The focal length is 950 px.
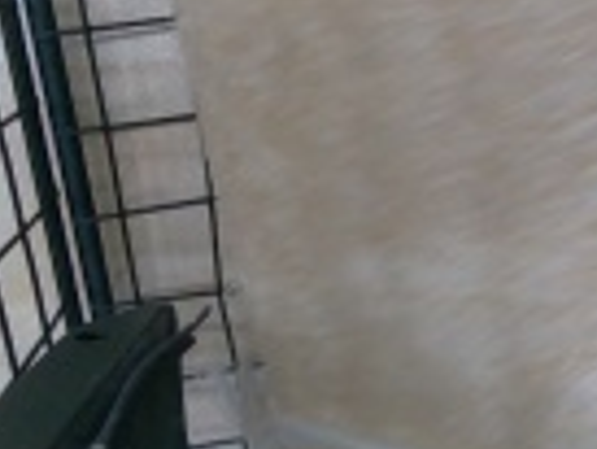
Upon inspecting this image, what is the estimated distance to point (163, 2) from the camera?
135 millimetres

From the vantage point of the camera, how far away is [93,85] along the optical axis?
137 millimetres

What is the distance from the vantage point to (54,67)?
134mm

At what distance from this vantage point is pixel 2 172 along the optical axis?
0.142 metres

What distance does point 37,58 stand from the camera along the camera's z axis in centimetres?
13.4

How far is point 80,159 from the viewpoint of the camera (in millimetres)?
138

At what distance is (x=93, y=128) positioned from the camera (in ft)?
0.451

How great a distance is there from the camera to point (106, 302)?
0.143m

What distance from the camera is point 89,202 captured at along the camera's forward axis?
0.458 ft
